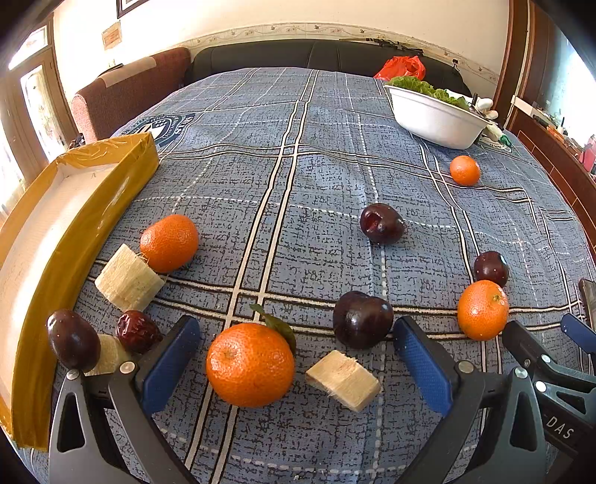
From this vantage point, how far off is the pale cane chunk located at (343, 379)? 7 cm
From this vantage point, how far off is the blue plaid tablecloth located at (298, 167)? 19 cm
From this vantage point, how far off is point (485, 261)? 11 cm
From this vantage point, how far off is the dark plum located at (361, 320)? 9 cm
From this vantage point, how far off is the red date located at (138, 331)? 8 cm
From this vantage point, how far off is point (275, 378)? 7 cm
